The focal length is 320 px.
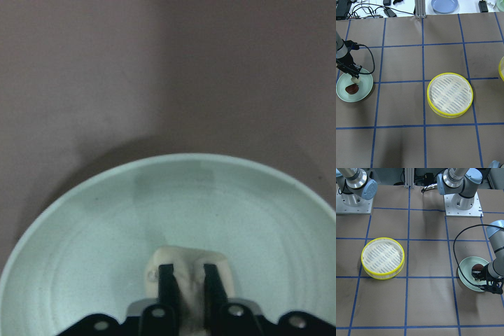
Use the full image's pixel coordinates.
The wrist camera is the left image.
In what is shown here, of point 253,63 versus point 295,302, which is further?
point 295,302

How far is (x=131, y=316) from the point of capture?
0.12 metres

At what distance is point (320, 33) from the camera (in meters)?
0.16

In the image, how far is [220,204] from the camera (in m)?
0.18

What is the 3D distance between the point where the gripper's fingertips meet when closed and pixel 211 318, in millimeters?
38

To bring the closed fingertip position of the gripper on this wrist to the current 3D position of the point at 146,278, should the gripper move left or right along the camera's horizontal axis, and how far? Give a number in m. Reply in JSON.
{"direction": "left", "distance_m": 0.021}

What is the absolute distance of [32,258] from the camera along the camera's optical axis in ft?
0.54

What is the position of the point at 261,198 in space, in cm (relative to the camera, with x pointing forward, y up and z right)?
(17.3, -1.6, 5.0)

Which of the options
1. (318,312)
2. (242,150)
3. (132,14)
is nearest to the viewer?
(132,14)

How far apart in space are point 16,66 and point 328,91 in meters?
0.16

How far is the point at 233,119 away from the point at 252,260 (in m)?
0.08

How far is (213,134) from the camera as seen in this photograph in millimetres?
170

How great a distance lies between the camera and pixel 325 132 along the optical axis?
0.17 m

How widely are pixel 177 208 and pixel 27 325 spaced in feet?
0.35

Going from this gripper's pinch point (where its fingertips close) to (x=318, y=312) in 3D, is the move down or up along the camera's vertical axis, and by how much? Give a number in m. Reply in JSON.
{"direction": "down", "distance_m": 0.029}

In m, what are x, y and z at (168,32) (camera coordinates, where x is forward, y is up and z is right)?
(0.154, 0.064, 0.000)

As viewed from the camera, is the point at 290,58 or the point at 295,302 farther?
the point at 295,302

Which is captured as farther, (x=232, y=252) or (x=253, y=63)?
(x=232, y=252)

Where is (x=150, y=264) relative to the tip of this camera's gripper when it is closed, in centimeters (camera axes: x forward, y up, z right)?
(1.4, 0.6, -1.9)

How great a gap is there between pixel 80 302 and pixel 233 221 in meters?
0.10

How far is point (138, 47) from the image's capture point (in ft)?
0.51

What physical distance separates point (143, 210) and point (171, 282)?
4.7cm

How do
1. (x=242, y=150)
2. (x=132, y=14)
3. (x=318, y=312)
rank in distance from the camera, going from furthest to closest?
(x=318, y=312) > (x=242, y=150) > (x=132, y=14)

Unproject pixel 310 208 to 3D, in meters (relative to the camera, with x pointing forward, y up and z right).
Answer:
(0.163, -0.020, 0.071)

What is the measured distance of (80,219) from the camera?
169 mm

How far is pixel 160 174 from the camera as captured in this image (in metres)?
0.16

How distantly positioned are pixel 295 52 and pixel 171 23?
0.206 ft
